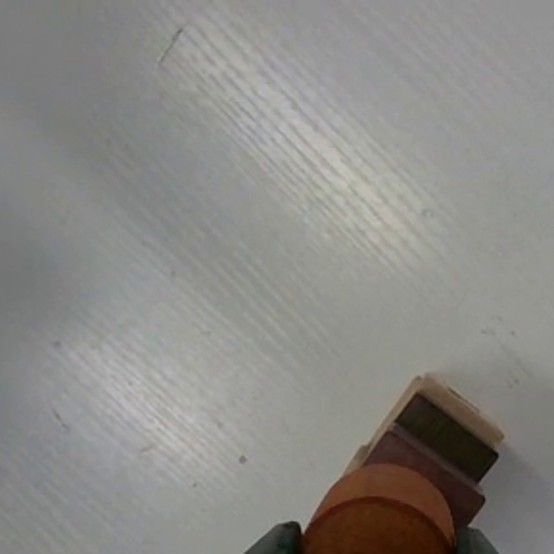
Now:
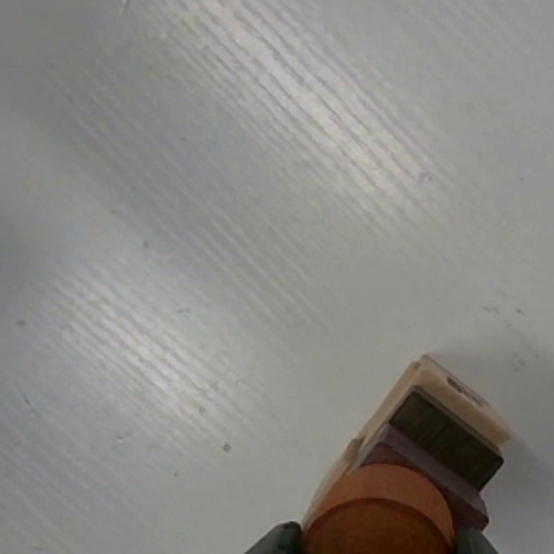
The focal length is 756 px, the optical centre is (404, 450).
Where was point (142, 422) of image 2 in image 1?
[164, 436]
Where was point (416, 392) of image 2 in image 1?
[419, 394]
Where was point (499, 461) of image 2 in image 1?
[494, 455]
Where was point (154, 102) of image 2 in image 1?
[183, 146]
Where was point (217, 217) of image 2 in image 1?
[238, 248]
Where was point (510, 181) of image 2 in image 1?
[504, 216]
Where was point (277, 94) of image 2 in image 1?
[294, 139]
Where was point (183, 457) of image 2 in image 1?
[201, 468]
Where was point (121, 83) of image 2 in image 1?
[154, 129]
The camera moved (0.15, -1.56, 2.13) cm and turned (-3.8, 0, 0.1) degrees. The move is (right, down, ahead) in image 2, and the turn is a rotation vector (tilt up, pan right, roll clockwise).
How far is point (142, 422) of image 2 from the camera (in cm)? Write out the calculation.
In image 1: (164, 436)
Lens distortion: small
Without the rotation = (164, 436) rotated by (3.8, 0, -0.1) degrees = (163, 386)
Shift in y = 386 - 422 = -36 px
Pixels from centre = 386 - 450 = -64 px
Depth = (focal length * move down - pixels from centre * move ahead) / shift = (756 * (-1.56) - (-64) * 2.13) / (-36) = (-1179.36 - (-136.32)) / (-36) = -1043.04 / (-36) = 29.0 cm
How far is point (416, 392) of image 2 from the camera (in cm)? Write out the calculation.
In image 1: (419, 394)
Lens distortion: small
Without the rotation = (419, 394) rotated by (3.8, 0, -0.1) degrees = (419, 343)
Shift in y = 343 - 392 = -49 px
Pixels from centre = 343 - 450 = -107 px
Depth = (focal length * move down - pixels from centre * move ahead) / shift = (756 * (-1.56) - (-107) * 2.13) / (-49) = (-1179.36 - (-227.91)) / (-49) = -951.45 / (-49) = 19.4 cm
